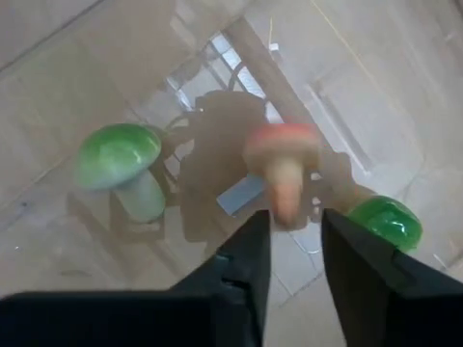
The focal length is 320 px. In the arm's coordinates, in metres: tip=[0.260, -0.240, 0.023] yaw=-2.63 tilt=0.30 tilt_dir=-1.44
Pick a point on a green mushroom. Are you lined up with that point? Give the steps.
Green mushroom: at (120, 150)
Spot straight below the gripper: (288, 222)
Gap right in the picture ≈ -0.055 m
Gap up in the picture ≈ 0.026 m
Picture right, in the arm's axes = (cos(yaw), sin(yaw)) = (cos(-2.63), sin(-2.63)) = (-0.872, -0.490)
Picture up, in the arm's axes = (-sin(yaw), cos(yaw)) = (0.490, -0.872)
Move = gap right * picture right + gap up * picture up = -0.055 * (-0.872, -0.490) + 0.026 * (0.490, -0.872) = (0.061, 0.004) m
Target = tip + move = (0.260, -0.240) + (0.061, 0.004) = (0.321, -0.236) m
Length of the move = sqrt(0.061^2 + 0.004^2) = 0.061 m
Lined up (within 0.02 m)? 0.061 >= 0.02, so no
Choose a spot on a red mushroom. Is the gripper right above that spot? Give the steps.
Red mushroom: at (283, 146)
Spot straight below the gripper: (288, 222)
Gap right in the picture ≈ -0.003 m
Gap up in the picture ≈ 0.028 m
Picture right, in the arm's axes = (cos(yaw), sin(yaw)) = (cos(-2.63), sin(-2.63)) = (-0.872, -0.490)
Picture up, in the arm's axes = (-sin(yaw), cos(yaw)) = (0.490, -0.872)
Move = gap right * picture right + gap up * picture up = -0.003 * (-0.872, -0.490) + 0.028 * (0.490, -0.872) = (0.016, -0.023) m
Target = tip + move = (0.260, -0.240) + (0.016, -0.023) = (0.276, -0.263) m
Length of the move = sqrt(0.016^2 + (-0.023)^2) = 0.028 m
Lined up (within 0.02 m)? 0.028 >= 0.02, so no
